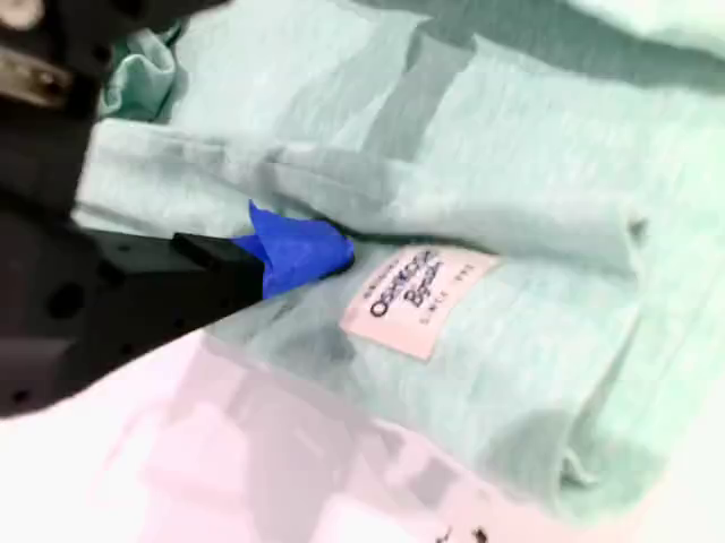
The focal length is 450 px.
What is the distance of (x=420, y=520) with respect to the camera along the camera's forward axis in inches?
3.79

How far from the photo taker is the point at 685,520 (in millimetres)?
75

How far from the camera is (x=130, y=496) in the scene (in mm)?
135

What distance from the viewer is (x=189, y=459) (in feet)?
0.423

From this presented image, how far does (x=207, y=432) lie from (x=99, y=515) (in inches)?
1.87

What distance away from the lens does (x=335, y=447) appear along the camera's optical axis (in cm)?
11.1

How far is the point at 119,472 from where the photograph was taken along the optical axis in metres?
0.139

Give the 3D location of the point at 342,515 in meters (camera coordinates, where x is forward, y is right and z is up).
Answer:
(0.105, -0.005, -0.056)

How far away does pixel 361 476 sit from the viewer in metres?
0.106

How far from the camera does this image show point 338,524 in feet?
0.342

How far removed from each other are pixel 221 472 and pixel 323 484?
0.109 feet

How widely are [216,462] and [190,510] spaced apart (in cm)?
1.4

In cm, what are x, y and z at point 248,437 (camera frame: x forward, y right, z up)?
(12.4, -3.3, -4.5)
